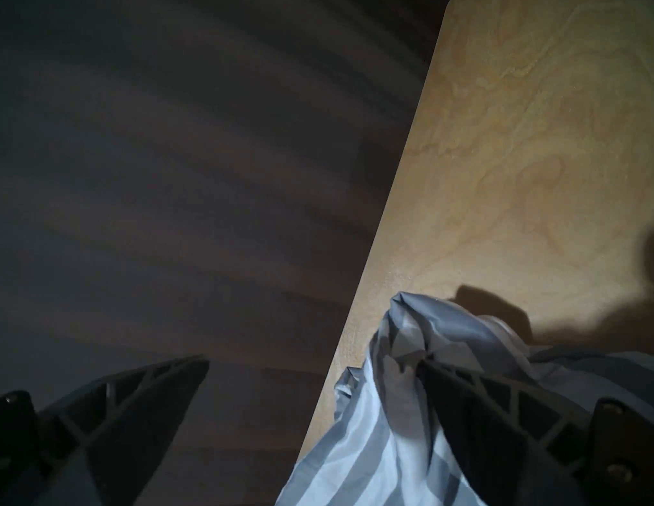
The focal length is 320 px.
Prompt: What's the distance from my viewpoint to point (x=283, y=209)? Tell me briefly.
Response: Point (x=283, y=209) is at a depth of 75.5 centimeters.

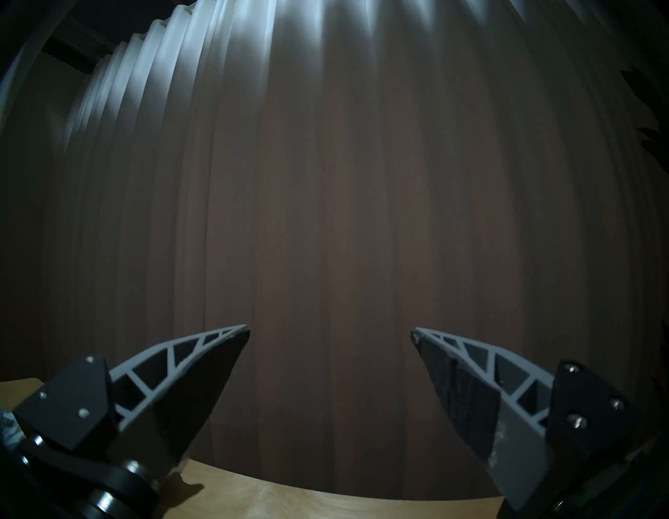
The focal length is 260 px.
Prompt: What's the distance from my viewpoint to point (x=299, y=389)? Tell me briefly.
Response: Point (x=299, y=389) is at a depth of 78.3 centimeters.

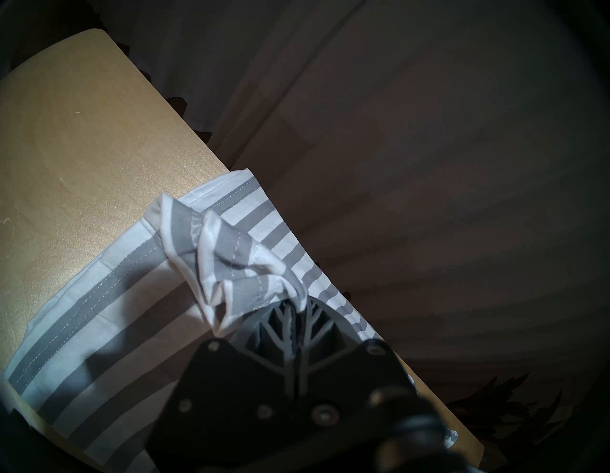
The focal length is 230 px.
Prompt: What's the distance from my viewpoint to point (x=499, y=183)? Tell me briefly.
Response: Point (x=499, y=183) is at a depth of 54.2 centimeters.

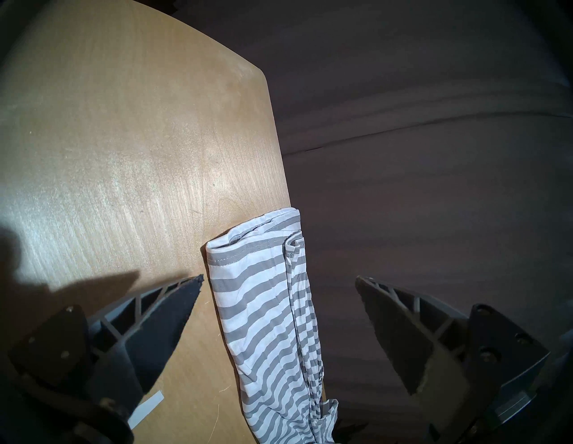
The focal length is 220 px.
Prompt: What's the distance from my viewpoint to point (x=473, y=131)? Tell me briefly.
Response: Point (x=473, y=131) is at a depth of 66.0 centimeters.

